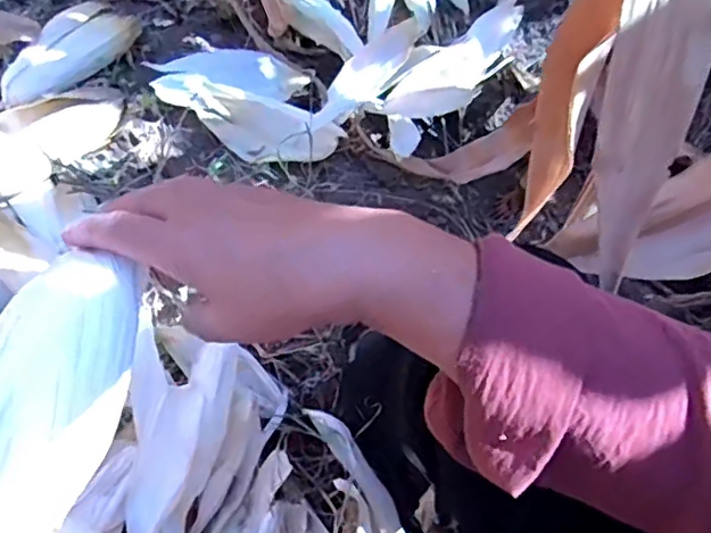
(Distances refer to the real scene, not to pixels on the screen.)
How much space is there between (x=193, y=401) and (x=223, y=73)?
479mm

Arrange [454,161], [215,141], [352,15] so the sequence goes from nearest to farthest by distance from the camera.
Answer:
[454,161] → [215,141] → [352,15]

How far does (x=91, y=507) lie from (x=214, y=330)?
51.9 centimetres

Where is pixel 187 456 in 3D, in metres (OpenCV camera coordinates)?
(-0.189, 0.212, 0.709)

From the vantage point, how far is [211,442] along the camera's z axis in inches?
28.22

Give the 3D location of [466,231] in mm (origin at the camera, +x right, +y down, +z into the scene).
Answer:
(144, -45, 888)

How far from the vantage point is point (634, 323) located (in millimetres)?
300

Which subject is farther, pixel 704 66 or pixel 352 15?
pixel 352 15

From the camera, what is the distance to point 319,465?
74.8cm

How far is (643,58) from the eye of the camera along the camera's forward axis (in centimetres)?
37.8

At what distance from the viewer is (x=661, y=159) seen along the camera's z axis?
0.414m

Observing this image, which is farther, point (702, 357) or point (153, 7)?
point (153, 7)

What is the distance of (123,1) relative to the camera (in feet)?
3.171

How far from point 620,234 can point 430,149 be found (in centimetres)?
56.4

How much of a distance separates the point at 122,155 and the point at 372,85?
360 millimetres

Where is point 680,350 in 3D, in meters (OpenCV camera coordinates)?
(0.139, 0.037, 0.293)

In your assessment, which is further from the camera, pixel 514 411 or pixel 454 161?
pixel 454 161

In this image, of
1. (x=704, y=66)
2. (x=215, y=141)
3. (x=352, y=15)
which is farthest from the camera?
(x=352, y=15)

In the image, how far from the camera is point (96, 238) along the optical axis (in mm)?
315

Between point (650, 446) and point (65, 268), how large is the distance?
27.4 cm

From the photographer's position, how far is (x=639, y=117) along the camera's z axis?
1.308ft

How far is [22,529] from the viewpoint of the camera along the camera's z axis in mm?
280

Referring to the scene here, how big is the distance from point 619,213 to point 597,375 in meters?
0.172
